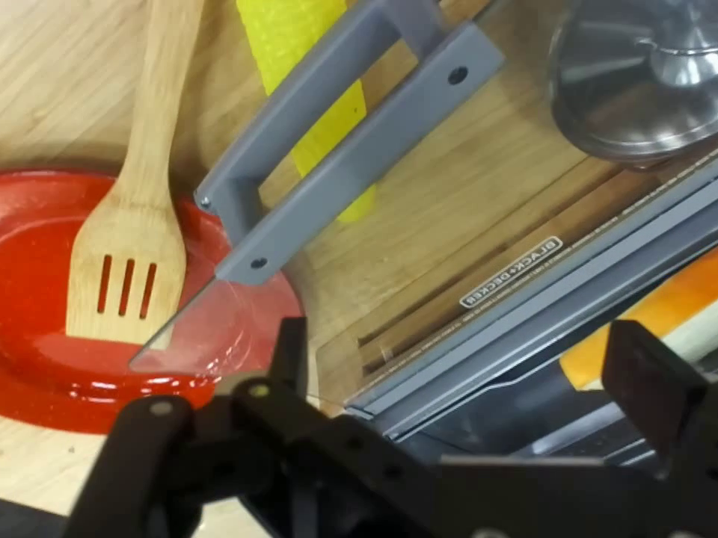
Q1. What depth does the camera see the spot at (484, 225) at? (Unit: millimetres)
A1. 357 millimetres

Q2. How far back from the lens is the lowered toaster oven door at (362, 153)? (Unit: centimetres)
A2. 18.5 centimetres

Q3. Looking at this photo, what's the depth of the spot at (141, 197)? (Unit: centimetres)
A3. 27.1 centimetres

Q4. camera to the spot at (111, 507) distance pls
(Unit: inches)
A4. 3.3 inches

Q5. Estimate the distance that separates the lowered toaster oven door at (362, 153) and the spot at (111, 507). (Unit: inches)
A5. 5.2 inches

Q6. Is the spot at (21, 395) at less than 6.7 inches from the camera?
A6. No

